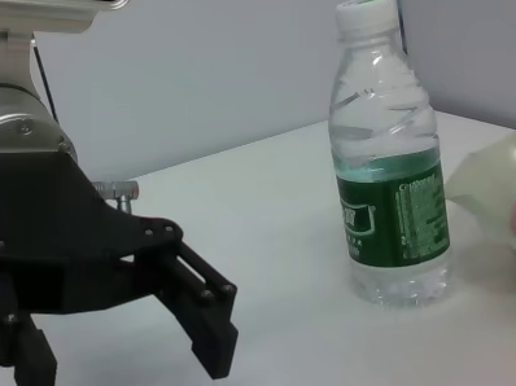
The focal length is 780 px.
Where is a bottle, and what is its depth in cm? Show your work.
Location: (383, 119)
Edge pixels: (361, 0), (411, 305)
Apparent size = √((411 - 361)² + (305 - 0)²) = 309 px
Actual size ≈ 17.7 cm
Distance = focal length × actual size / apparent size = 780 × 17.7 / 309 = 44.7 cm
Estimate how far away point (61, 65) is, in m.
0.815
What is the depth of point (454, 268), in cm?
49.3
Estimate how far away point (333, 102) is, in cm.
45.0
